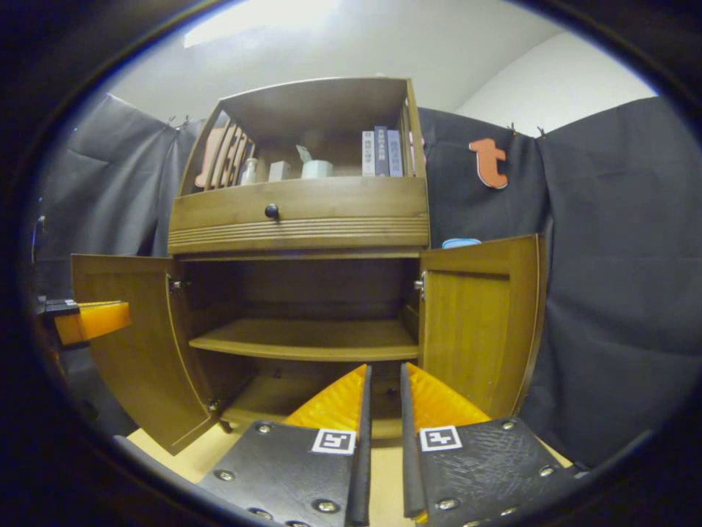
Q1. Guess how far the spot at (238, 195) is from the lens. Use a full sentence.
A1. From the lens, the spot at (238, 195) is about 394 millimetres away.

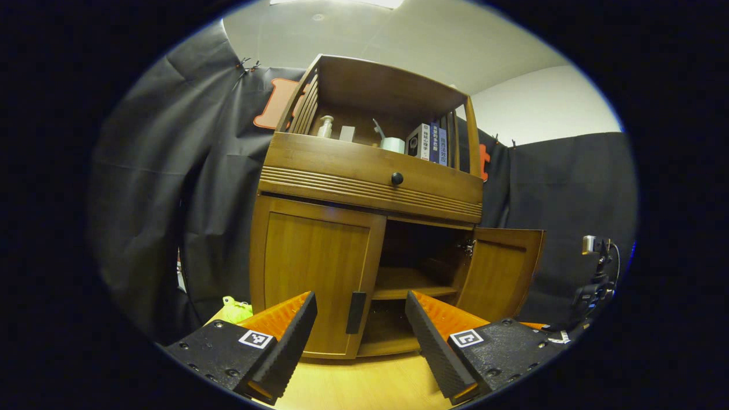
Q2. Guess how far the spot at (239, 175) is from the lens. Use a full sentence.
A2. From the lens, the spot at (239, 175) is about 617 millimetres away.

